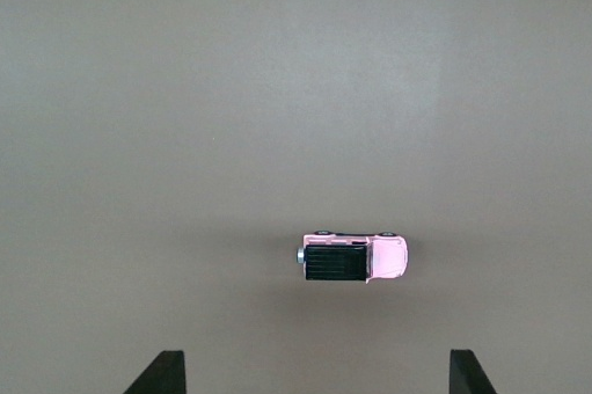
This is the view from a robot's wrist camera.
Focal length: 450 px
Q: What's the z-distance of the toy @ (353,258) from the camera (cm)?
A: 51.5 cm
Q: Left/right offset of the toy @ (353,258) with respect to the end effector (cm)?
A: 1.8 cm right
